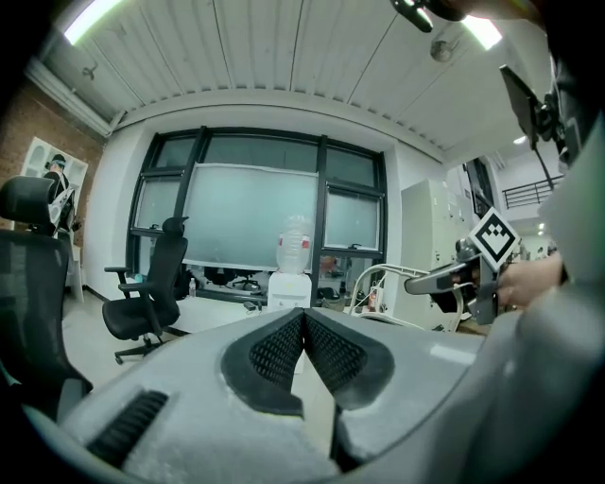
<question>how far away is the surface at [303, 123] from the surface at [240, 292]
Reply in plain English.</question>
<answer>The distance from the surface at [240, 292] to the surface at [303, 123] is 226.0 centimetres.</answer>
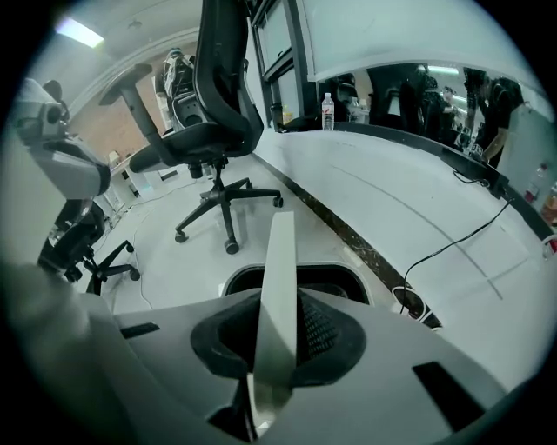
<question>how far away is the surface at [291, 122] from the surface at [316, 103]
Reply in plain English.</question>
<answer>The distance from the surface at [316, 103] to the surface at [291, 122] is 27.5 centimetres.</answer>
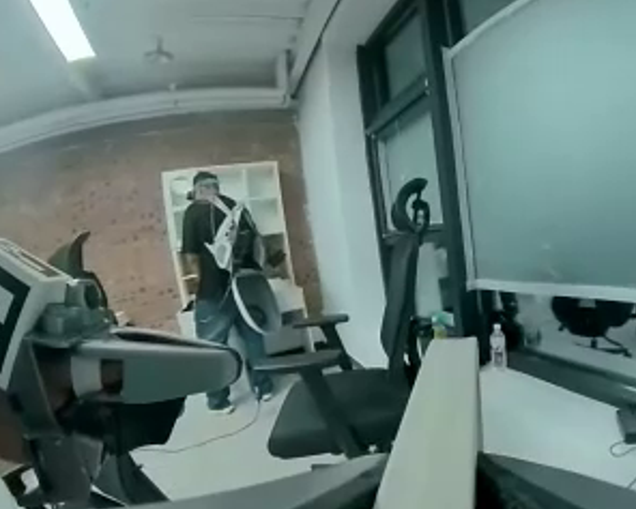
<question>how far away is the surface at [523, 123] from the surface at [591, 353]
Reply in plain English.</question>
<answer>The distance from the surface at [591, 353] to the surface at [523, 123] is 101.2 centimetres.</answer>
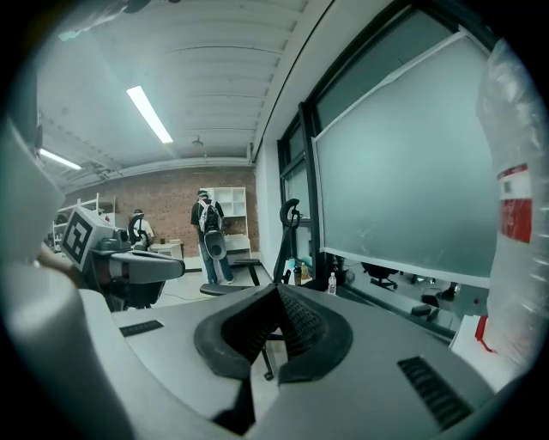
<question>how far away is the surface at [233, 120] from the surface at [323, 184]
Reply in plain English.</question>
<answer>The distance from the surface at [323, 184] to the surface at [233, 120] is 195.8 centimetres.</answer>
